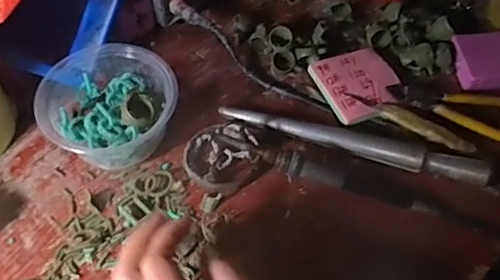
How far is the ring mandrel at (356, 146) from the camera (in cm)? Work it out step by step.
Opposite edges: (218, 111), (490, 175)
Physical size ≈ 25.2 cm
Size in the image = √((490 - 218)² + (175 - 111)²) = 279 px
Focal length ≈ 490 px
Distance from the camera = focal length × physical size / size in the image = 490 × 25.2 / 279 = 44.3 cm
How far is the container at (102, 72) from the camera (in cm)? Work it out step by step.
Opposite edges: (33, 106), (176, 106)
Physical size ≈ 12.6 cm
Size in the image = 176 - 33 = 143 px
Distance from the camera = focal length × physical size / size in the image = 490 × 12.6 / 143 = 43.2 cm
